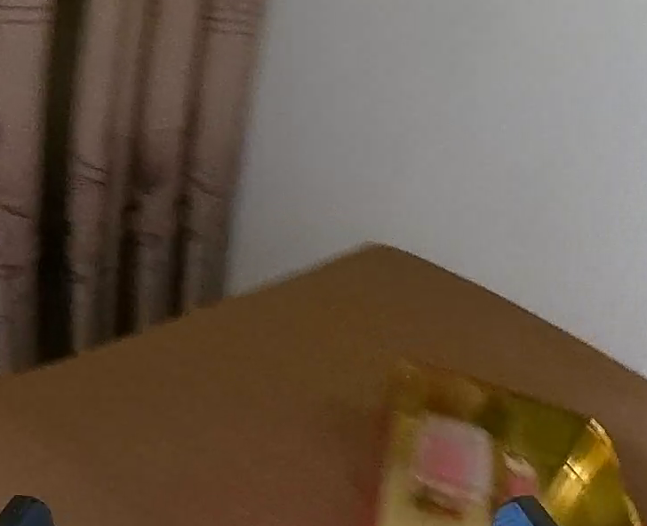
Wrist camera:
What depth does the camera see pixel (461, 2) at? Pixel (461, 2) sits about 67.4 centimeters away.
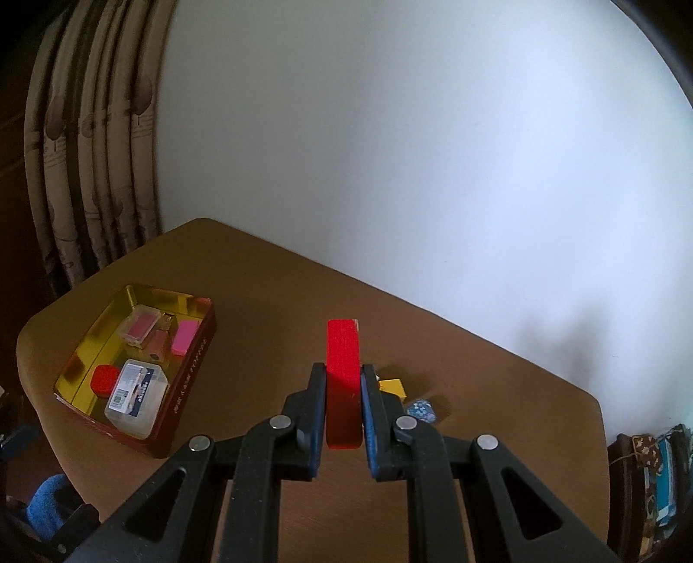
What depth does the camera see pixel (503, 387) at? Pixel (503, 387) sits about 42.1 centimeters away.
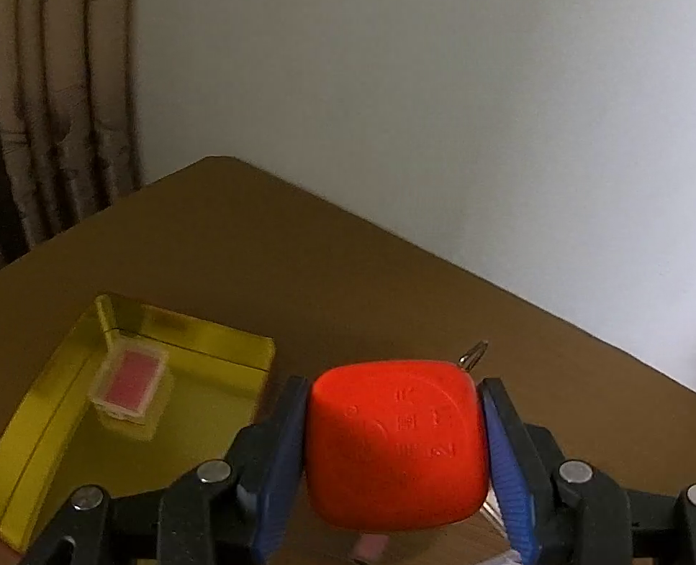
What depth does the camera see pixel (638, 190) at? Pixel (638, 190) sits about 38.3 centimeters away.
